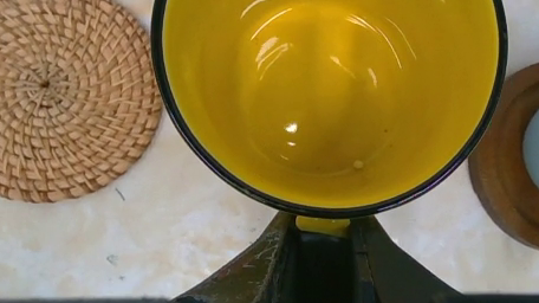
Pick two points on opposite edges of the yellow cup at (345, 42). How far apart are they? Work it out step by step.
Actual size ≈ 8.7 cm
Edge pixels: (153, 42), (506, 42)
Size in the image = 506 - 153 = 353 px
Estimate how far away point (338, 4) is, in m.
0.164
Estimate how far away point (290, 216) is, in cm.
12.7
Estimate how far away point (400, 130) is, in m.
0.160
